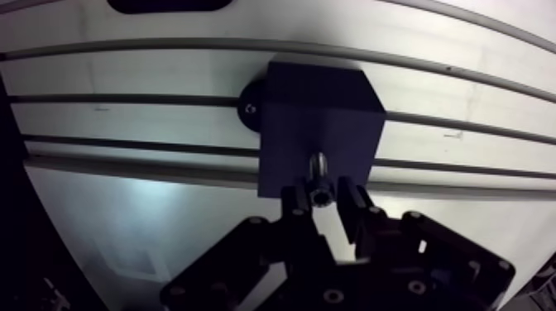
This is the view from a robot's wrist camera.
[request] If I'm looking through this camera, how far away is the surface at (274, 203) in inches? Reply in plain English.
[reply] It's 12.2 inches away.
[request] Say the depth of the surface at (142, 147). In inches, please. Reply in plain English.
[reply] Roughly 11.5 inches.
[request] Give the pixel coordinates of the dark block.
[reply] (314, 107)
